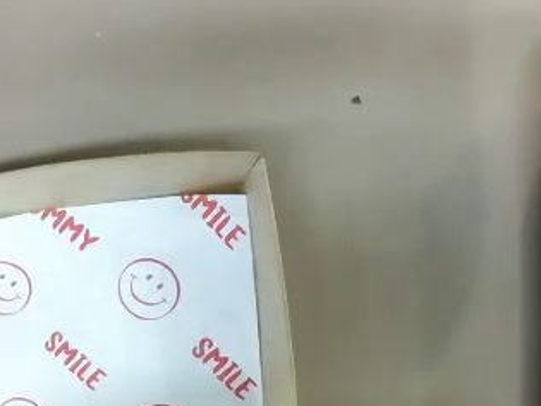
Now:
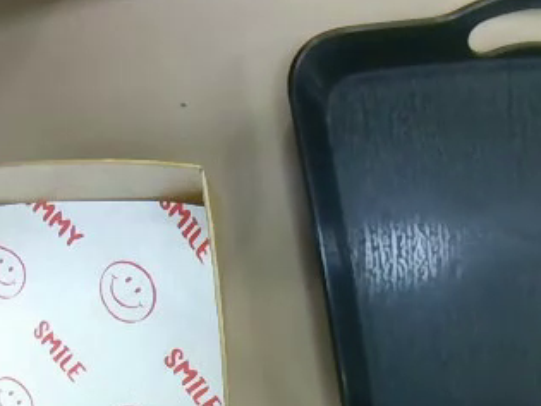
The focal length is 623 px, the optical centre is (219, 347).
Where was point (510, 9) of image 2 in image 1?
out of view
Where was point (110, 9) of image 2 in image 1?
out of view
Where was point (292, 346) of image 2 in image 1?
out of view
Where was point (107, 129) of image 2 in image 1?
[206, 129]
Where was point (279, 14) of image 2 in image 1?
out of view
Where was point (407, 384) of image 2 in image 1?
out of view
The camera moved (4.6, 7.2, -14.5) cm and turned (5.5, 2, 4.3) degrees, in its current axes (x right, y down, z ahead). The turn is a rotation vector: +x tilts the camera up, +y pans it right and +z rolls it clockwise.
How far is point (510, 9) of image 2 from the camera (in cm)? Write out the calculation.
In image 1: out of view, so can't triangulate
Depth ≈ 25.6 cm
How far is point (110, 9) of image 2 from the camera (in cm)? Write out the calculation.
In image 1: out of view, so can't triangulate
Depth ≈ 29.5 cm
